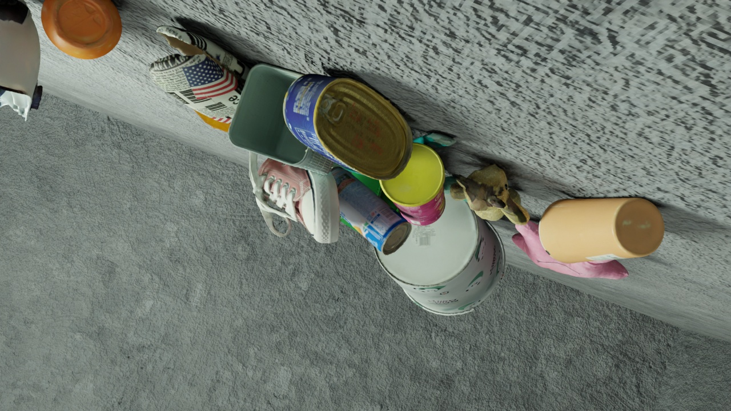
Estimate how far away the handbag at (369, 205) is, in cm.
81.9
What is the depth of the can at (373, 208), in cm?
69.6
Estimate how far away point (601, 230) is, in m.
0.53
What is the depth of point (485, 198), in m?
0.62
